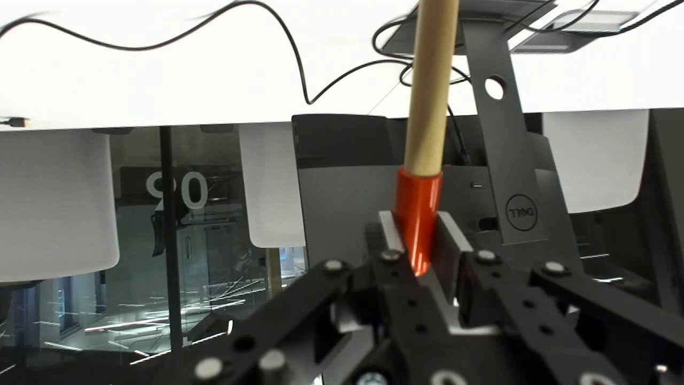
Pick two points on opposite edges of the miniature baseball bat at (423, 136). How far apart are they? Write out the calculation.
Real size ~ 1.4 cm
Opposite edges: (407, 134), (444, 139)
Size in the image = sqrt((444 - 407)**2 + (139 - 134)**2) = 37 px
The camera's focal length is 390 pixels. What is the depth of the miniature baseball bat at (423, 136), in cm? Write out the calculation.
Depth = focal length * real size / size in the image = 390 * 1.4 / 37 = 14.8 cm
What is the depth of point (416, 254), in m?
0.164
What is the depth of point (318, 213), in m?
0.532
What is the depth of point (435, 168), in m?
0.158
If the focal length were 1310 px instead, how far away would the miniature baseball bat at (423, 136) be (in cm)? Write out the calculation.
Depth = focal length * real size / size in the image = 1310 * 1.4 / 37 = 49.6 cm
